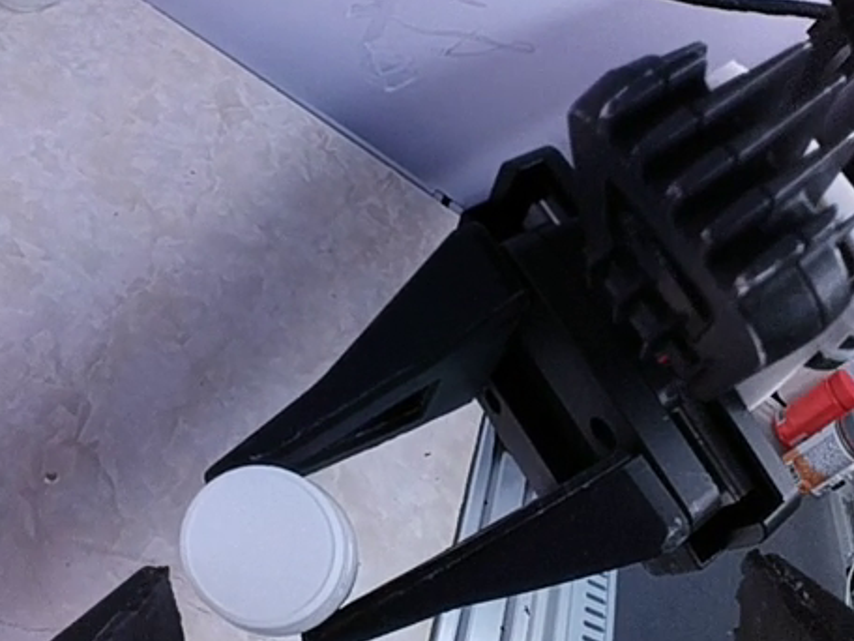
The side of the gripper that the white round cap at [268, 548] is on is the left.
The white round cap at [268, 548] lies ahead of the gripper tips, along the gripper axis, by 7 mm.
